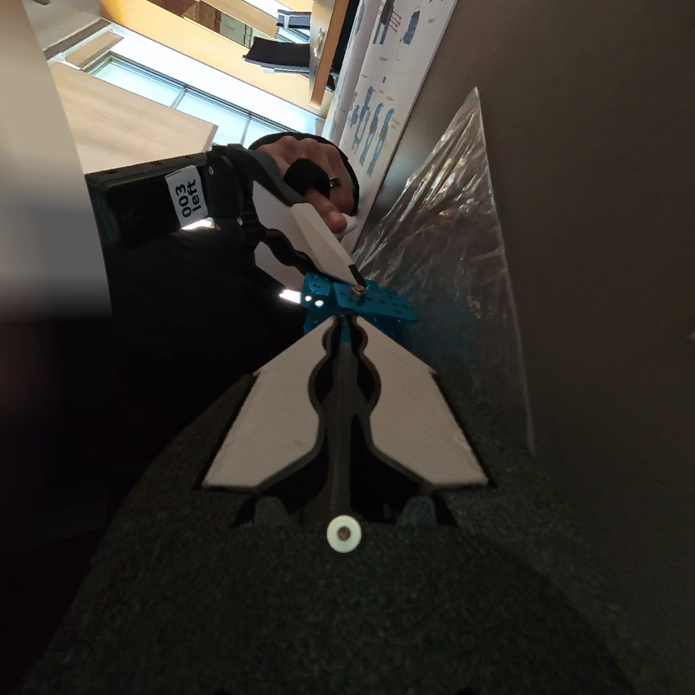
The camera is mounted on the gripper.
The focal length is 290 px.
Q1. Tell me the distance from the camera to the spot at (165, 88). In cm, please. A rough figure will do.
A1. approx. 337 centimeters

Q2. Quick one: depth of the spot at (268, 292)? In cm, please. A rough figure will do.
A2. approx. 42 centimeters

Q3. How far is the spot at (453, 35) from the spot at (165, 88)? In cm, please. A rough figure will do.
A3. approx. 478 centimeters

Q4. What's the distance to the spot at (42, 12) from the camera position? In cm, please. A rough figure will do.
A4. approx. 258 centimeters

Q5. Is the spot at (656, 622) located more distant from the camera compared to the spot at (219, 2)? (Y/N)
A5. N

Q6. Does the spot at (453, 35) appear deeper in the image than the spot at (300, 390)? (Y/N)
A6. Y

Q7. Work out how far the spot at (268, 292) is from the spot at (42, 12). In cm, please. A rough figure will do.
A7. approx. 444 centimeters

